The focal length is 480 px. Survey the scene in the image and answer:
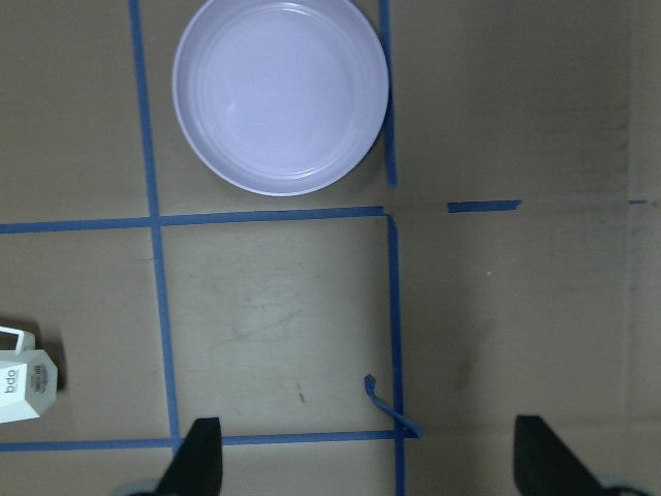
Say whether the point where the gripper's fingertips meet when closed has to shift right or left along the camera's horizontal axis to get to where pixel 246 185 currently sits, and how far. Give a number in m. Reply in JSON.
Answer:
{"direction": "left", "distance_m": 0.097}

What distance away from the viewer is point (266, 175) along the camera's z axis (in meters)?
0.471

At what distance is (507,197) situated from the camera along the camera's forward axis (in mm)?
480

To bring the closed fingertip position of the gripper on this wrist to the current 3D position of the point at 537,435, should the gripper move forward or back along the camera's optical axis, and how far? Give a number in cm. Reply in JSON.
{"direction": "back", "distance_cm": 2.8}

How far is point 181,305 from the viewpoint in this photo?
49.7cm

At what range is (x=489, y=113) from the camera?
470 millimetres

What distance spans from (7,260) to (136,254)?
0.135 m

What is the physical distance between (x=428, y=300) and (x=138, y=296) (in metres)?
0.300

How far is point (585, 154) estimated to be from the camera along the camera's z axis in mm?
474

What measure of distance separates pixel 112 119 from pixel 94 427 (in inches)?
12.86

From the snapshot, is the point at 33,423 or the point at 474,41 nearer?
the point at 474,41

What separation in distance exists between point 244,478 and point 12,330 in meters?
0.288

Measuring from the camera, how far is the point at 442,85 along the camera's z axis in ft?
1.529

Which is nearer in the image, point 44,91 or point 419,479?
point 44,91

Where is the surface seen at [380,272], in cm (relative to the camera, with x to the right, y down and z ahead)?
(4.7, 2.6, 49.1)

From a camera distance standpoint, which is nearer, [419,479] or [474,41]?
[474,41]

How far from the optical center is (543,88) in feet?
1.530

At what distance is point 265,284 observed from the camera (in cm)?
49.3

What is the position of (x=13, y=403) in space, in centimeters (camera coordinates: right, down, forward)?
(-30.0, 14.6, 44.4)

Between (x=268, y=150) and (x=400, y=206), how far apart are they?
0.143 meters

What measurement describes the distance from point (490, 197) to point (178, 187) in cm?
31.4

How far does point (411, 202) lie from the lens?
1.579ft

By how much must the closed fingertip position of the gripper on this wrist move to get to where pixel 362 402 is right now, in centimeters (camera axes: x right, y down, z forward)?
(1.7, 10.7, 35.0)

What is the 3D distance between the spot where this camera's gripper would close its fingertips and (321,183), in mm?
326

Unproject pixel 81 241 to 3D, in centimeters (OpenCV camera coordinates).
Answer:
(-26.0, -0.6, 48.8)
